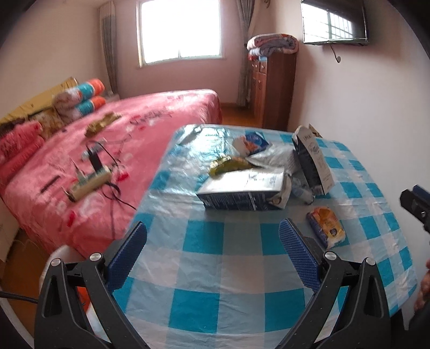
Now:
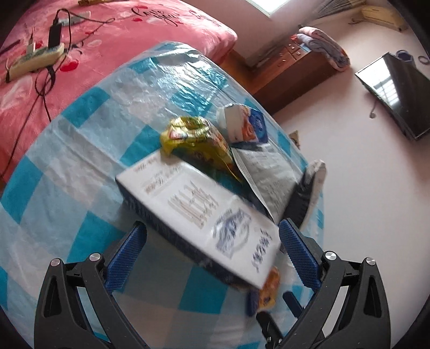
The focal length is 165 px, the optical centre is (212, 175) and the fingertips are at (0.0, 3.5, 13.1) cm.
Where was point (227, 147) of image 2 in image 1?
[243, 158]
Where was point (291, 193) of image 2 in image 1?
[293, 155]
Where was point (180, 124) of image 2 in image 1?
[214, 163]
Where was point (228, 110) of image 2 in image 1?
[234, 144]
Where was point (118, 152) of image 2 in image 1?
[192, 191]
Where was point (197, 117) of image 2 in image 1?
[220, 157]
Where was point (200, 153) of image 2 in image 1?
[231, 168]
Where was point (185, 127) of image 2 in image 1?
[216, 162]
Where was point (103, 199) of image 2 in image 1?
[194, 212]
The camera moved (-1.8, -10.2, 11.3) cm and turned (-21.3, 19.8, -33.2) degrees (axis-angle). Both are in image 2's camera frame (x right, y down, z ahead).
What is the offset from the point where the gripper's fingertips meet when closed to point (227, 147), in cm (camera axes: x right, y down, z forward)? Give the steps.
Match in image 1: (243, 158)
Lens distortion: small
Corrected for the turn = (243, 158) rotated by (21.3, -19.8, 33.2) degrees = (212, 100)
Shift in y = 100 - 147 = -47 px
Pixels from centre = 100 - 175 = -75 px
Depth = (focal length · move down - pixels from centre · move ahead) / shift = (165 · (-10.2) - (-75) · 11.3) / (-47) = (-1683 - (-847.5)) / (-47) = -835.5 / (-47) = 17.8 cm
Right of the camera = (x - centre x) · depth / focal length = (227 - 212) · 17.8 / 165 = 1.6 cm
Down from the camera = (y - centre y) · depth / focal length = (147 - 175) · 17.8 / 165 = -3.0 cm
Offset = (right, down, depth) - fingertips = (1.6, -3.0, 17.8) - (0.0, 3.5, 13.1) = (1.6, -6.5, 4.7) cm
If I closed now, would that point be between the fingertips? no
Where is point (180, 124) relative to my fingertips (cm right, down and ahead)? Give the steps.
Match in image 1: (214, 163)
Lens distortion: small
Corrected for the turn = (214, 163) rotated by (21.3, -19.8, 33.2) degrees = (182, 83)
Shift in y = 83 - 124 = -41 px
Pixels from centre = 83 - 175 = -92 px
Depth = (focal length · move down - pixels from centre · move ahead) / shift = (165 · (-10.2) - (-92) · 11.3) / (-41) = (-1683 - (-1039.6)) / (-41) = -643.4 / (-41) = 15.7 cm
Right of the camera ≈ -3.1 cm
Down from the camera ≈ -5.0 cm
Offset = (right, down, depth) - fingertips = (-3.1, -5.0, 15.7) - (0.0, 3.5, 13.1) = (-3.1, -8.5, 2.6) cm
If I closed now, would that point be between the fingertips? no
